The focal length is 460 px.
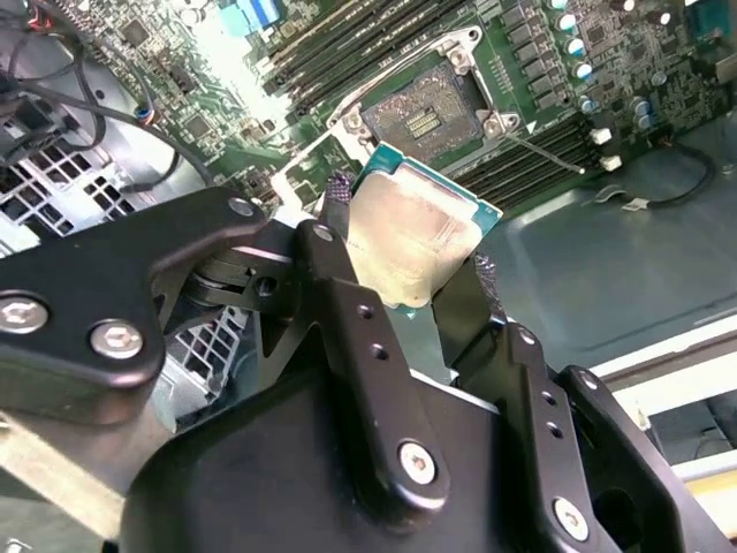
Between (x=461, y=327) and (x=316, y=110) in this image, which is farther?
(x=316, y=110)

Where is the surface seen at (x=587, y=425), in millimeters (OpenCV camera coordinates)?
(51, 35, 104)

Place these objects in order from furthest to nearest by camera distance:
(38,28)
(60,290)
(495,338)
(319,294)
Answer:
1. (38,28)
2. (495,338)
3. (319,294)
4. (60,290)

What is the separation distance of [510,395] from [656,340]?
0.415ft

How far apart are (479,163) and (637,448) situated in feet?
0.745

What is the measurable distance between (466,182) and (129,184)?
0.772 ft

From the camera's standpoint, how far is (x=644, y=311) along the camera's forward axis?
0.683ft

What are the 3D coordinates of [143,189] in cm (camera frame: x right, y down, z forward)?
(-15.8, -6.0, 32.2)

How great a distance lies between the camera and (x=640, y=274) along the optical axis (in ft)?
0.743

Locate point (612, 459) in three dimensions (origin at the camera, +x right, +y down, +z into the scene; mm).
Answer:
(52, 39, 96)

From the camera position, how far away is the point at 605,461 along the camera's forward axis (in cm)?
9.7

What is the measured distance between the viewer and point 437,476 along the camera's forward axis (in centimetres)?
6.2

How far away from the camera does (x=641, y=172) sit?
27.7 cm

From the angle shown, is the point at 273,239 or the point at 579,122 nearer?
the point at 273,239

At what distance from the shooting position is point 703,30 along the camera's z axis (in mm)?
244

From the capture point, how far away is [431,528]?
0.204 feet

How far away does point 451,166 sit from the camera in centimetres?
29.4

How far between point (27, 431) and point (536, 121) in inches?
11.35

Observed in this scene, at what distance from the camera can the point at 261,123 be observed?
0.285 m

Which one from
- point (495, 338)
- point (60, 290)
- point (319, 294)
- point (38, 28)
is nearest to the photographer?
point (60, 290)

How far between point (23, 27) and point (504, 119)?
27.7 centimetres

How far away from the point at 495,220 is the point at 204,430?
11.1cm

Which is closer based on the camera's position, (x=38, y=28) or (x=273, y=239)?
(x=273, y=239)
